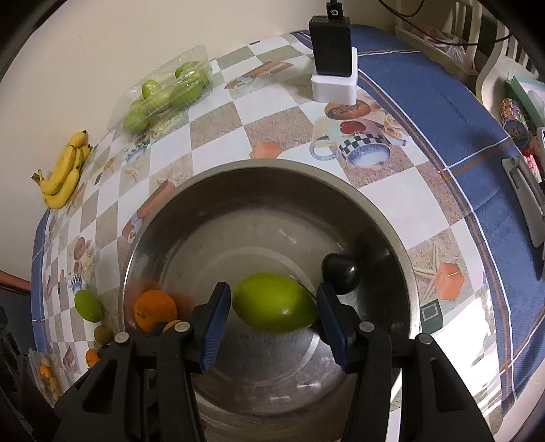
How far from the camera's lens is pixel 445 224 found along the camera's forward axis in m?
0.127

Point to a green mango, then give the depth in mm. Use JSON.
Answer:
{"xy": [273, 303], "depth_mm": 117}

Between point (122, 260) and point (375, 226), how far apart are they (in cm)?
26.0

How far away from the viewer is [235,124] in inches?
8.38

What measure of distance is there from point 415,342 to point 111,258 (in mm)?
303

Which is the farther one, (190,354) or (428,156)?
(428,156)

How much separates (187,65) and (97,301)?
38.8cm

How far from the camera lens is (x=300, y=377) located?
12.8 cm

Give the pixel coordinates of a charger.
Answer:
[332,41]

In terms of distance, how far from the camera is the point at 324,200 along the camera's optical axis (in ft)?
0.458

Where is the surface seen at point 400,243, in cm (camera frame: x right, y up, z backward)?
(7.6, -0.6, -10.7)

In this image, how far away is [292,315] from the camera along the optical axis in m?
0.115

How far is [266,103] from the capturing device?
0.212 metres

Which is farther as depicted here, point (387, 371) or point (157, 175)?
point (157, 175)

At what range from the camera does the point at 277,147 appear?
0.616 feet

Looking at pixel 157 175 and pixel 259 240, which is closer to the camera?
pixel 259 240

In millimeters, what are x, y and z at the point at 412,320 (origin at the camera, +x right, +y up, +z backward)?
(81, -50, -93)

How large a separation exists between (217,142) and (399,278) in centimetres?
21.4

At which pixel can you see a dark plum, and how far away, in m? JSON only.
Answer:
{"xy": [341, 272], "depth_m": 0.123}

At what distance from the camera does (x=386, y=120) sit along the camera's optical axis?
0.168m
